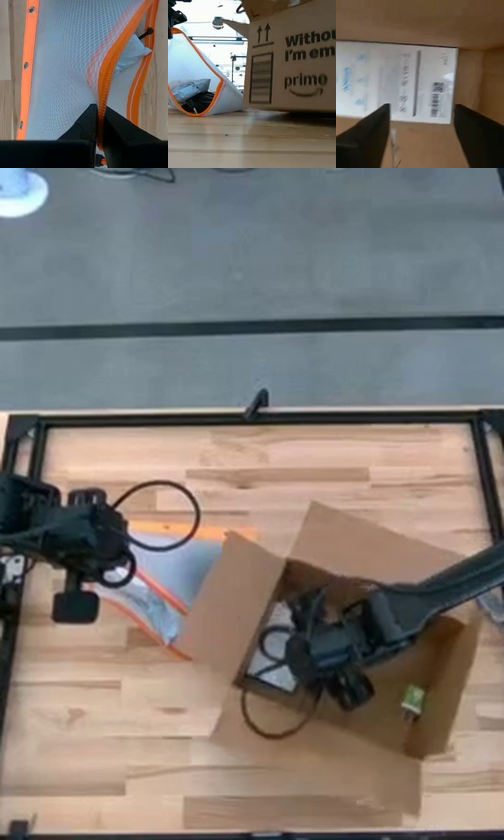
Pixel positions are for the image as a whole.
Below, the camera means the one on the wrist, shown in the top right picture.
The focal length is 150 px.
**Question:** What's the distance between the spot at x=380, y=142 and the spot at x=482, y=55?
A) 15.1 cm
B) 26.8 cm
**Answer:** A) 15.1 cm

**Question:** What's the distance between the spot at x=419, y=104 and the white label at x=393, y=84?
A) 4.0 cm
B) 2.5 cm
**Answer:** A) 4.0 cm

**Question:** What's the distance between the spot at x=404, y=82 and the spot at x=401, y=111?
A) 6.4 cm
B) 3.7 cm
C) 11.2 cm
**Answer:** B) 3.7 cm

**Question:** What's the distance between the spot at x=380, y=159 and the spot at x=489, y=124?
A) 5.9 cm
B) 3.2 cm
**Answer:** A) 5.9 cm

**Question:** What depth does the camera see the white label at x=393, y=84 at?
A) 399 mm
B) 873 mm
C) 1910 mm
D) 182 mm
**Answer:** D) 182 mm

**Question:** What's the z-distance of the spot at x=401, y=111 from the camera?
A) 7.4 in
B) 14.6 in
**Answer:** A) 7.4 in

